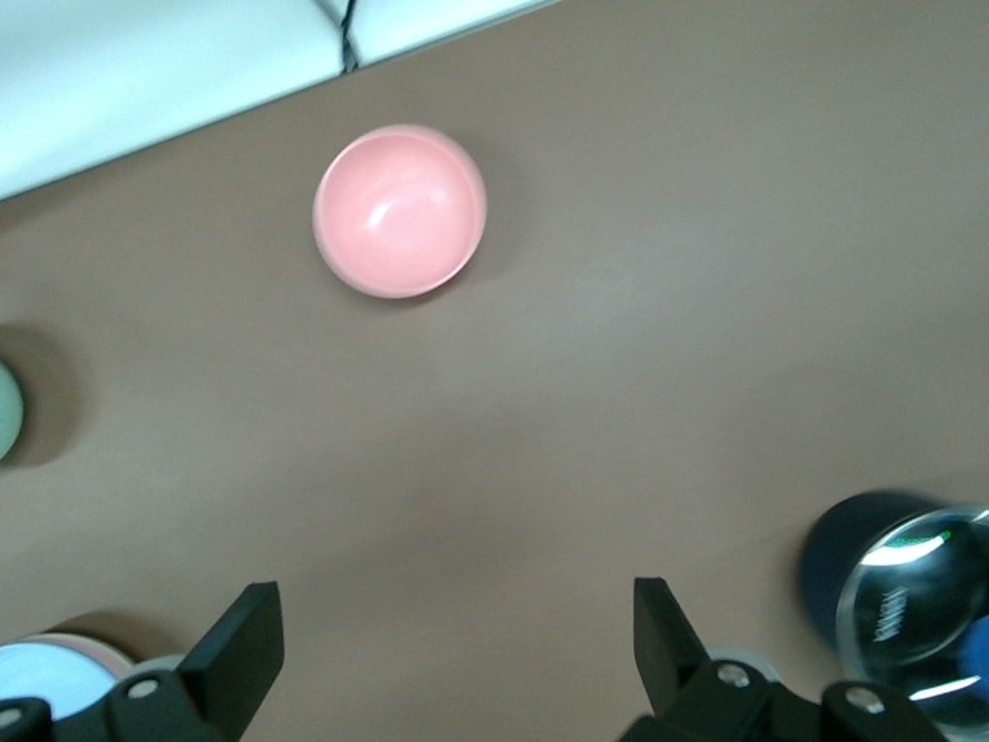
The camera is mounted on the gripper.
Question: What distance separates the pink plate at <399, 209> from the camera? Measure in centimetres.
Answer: Somewhere near 52.8 cm.

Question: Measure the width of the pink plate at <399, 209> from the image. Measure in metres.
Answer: That'd be about 0.148 m.

